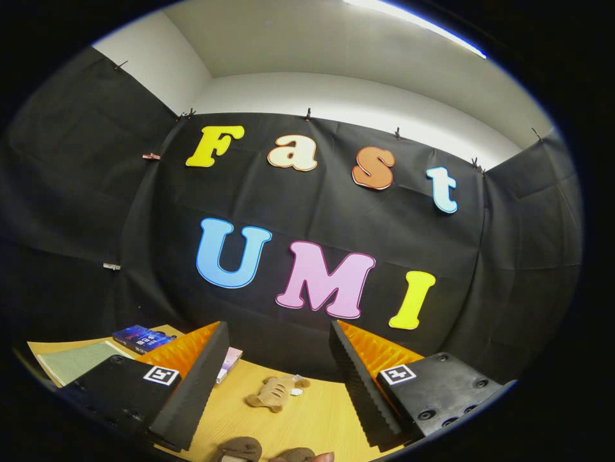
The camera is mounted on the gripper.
In terms of distance to the camera, between point x=267, y=166 and the small tan plush toy at x=271, y=393 the larger belongs to point x=267, y=166.
The distance from the camera to point x=316, y=223 comes out to 859 millimetres.
Relative to the camera, point x=293, y=194 sits at a depth of 897 millimetres.
A straight line from the small tan plush toy at x=271, y=393 to point x=316, y=223 would be 731 millimetres long.
From the viewpoint of this photo, point x=145, y=259 is 898 millimetres away.
Taking depth into account, point x=220, y=272 and point x=232, y=221 are 268 millimetres apart.
Measured point to point, point x=293, y=194 and point x=267, y=166 are 219 millimetres apart.
Point x=115, y=312 is at a depth of 702 millimetres.
